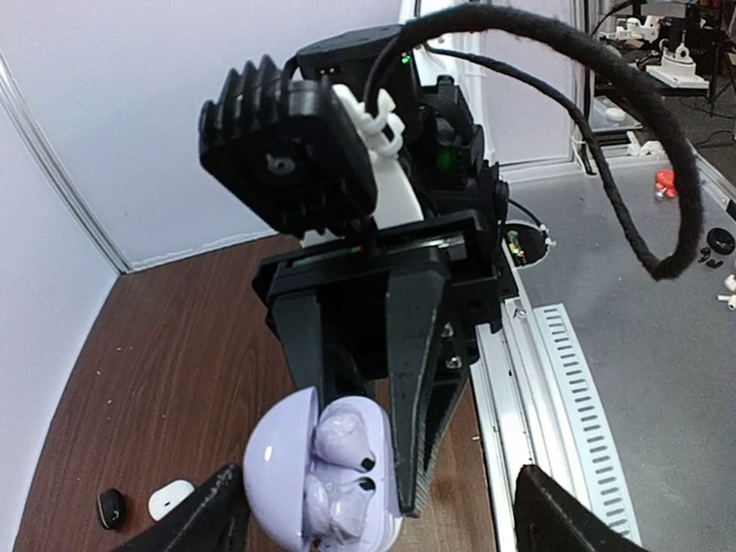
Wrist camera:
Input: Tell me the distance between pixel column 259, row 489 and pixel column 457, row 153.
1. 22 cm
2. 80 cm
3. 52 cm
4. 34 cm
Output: 1
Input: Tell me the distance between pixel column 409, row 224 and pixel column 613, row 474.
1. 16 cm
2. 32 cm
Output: 2
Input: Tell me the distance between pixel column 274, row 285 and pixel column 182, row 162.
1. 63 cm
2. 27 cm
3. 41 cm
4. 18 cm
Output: 1
